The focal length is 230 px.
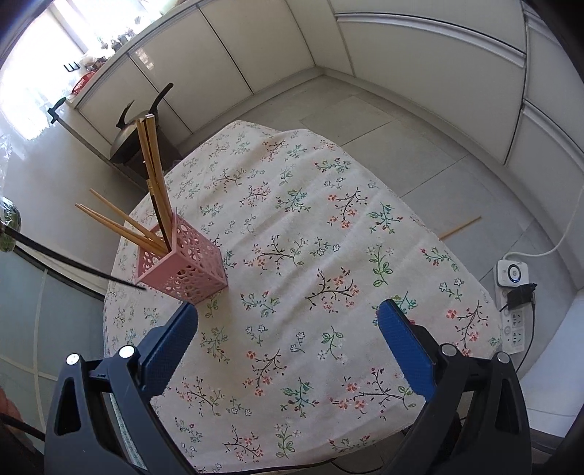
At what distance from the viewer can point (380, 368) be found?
176 mm

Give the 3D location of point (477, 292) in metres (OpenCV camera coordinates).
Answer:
(0.197, 0.053, 0.167)

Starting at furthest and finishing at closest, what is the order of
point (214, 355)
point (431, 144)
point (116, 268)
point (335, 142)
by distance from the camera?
point (335, 142) → point (431, 144) → point (116, 268) → point (214, 355)

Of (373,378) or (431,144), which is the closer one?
(373,378)

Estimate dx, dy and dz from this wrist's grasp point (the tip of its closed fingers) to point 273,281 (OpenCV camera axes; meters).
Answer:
(-0.018, 0.011, 0.137)

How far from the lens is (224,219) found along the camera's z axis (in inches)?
13.86

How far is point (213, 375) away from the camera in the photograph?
0.23 m

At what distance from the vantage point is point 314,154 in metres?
0.34

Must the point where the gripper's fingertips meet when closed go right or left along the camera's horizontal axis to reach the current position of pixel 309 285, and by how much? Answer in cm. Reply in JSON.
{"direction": "right", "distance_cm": 2.2}

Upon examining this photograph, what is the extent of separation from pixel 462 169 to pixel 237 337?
70.9 cm

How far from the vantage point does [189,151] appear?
3.783 ft

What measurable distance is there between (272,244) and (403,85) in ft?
2.40

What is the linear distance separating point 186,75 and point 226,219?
1.01 m

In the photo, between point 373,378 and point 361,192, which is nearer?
point 373,378

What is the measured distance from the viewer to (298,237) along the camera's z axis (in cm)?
28.2

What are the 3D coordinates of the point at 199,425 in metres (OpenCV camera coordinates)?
(-0.117, 0.240, 0.203)

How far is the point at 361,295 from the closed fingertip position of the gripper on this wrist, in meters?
0.12

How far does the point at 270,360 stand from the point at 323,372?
60 millimetres

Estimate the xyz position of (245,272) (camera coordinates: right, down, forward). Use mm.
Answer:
(-55, 39, 286)

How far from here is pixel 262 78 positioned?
0.99 metres

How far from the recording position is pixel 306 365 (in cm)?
20.4

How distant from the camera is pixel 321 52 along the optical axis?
841 mm

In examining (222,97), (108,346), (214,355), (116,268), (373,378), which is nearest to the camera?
(373,378)

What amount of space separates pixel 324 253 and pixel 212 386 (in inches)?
8.58

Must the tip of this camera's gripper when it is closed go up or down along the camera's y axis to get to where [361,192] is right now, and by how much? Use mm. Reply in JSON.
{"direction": "up", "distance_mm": 100}

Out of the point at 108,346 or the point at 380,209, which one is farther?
the point at 108,346

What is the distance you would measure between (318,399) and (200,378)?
0.516 ft
